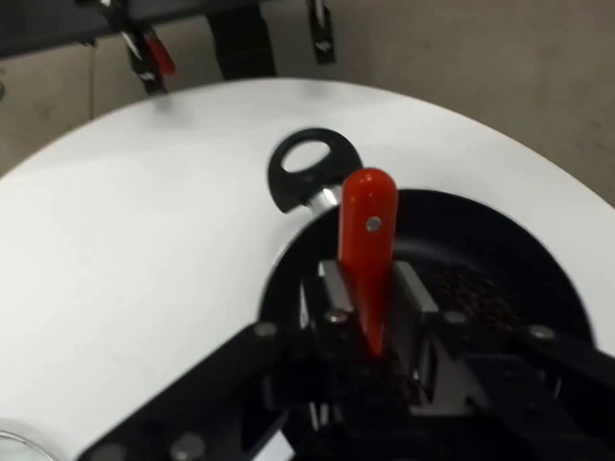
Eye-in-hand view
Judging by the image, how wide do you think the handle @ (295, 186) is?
Best guess: 7.7 centimeters.
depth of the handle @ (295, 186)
I'd say 41.9 centimeters.
